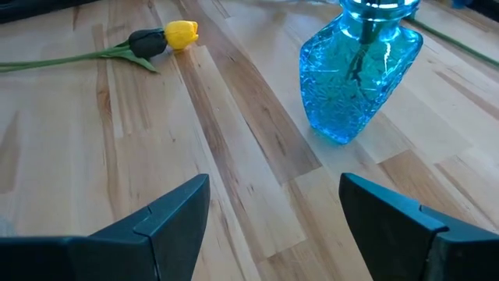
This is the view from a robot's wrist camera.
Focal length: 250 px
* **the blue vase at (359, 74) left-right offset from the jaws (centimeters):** 5.8 to the right
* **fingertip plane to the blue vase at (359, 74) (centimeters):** 7.6
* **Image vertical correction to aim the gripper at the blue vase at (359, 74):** up
